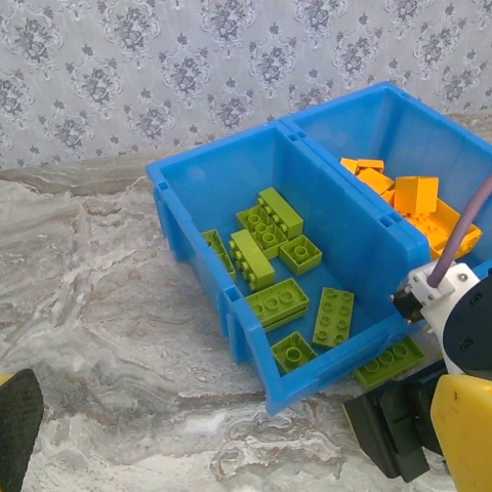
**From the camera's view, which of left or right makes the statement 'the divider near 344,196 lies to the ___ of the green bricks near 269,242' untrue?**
left

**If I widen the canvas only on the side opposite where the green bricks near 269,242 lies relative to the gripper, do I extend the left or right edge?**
left

